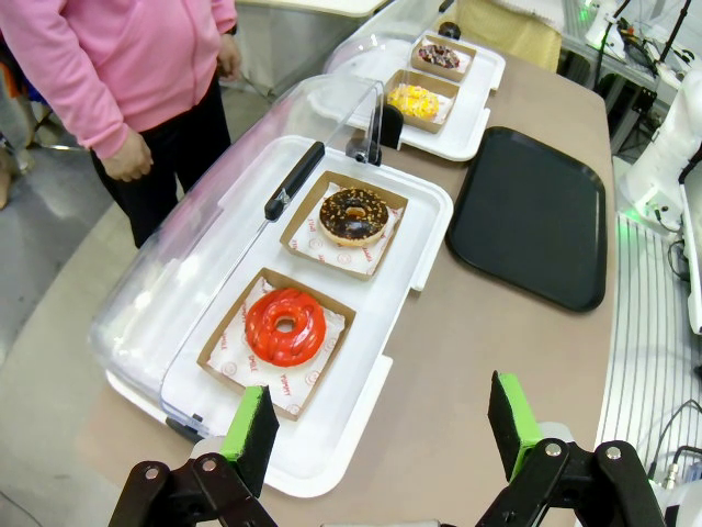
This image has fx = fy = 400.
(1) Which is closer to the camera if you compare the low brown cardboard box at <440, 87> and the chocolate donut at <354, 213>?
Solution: the chocolate donut
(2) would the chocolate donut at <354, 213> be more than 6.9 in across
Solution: no
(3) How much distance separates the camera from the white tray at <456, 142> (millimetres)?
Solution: 664 mm
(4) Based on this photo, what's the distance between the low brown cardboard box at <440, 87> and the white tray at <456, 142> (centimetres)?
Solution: 15.9 cm
